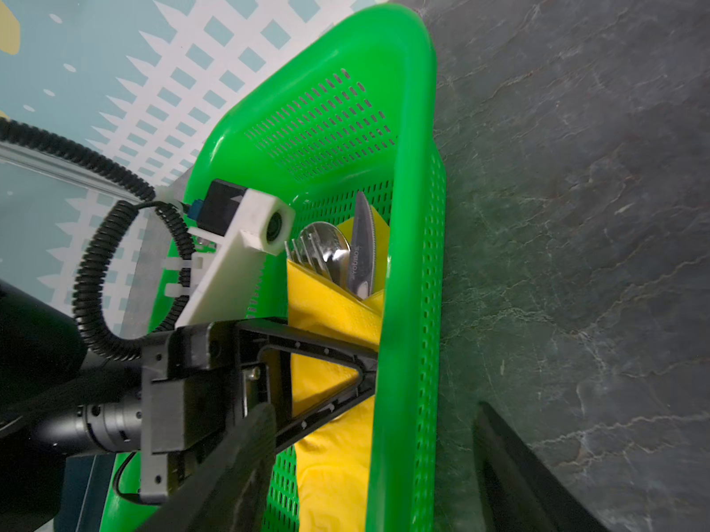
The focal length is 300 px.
1. Work out how far the spot at [279, 398] is from the camera's viewpoint. (in mm) Digits only.
163
2. Is it the spot at [28, 207] or the spot at [332, 446] that's closer to the camera?
spot at [332, 446]
3. Find the distance between the spot at [349, 422] and the camera. (in mm) Digits only.
178
